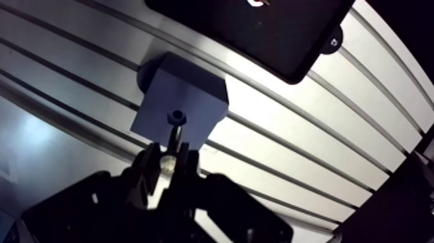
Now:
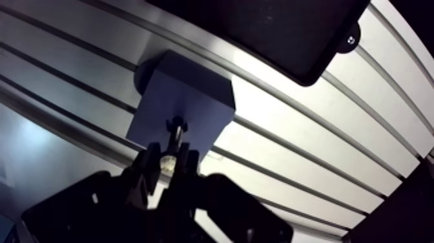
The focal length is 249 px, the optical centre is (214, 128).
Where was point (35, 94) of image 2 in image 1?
[41, 92]
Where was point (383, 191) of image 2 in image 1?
[371, 186]
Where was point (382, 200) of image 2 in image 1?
[370, 194]
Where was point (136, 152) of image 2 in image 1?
[138, 147]
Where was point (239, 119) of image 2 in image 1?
[232, 115]
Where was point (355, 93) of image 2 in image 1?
[340, 91]
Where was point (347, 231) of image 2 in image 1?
[337, 225]
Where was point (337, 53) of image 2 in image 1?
[321, 54]
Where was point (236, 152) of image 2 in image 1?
[229, 146]
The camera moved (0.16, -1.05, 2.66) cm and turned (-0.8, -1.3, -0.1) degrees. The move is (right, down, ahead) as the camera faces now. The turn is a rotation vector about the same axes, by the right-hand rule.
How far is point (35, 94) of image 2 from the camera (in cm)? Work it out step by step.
In image 1: (41, 92)
Lens distortion: too large to triangulate
Depth by eye ≈ 27.3 cm
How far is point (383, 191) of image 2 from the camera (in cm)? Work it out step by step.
In image 1: (371, 186)
Lens distortion: too large to triangulate
Depth by eye ≈ 35.8 cm
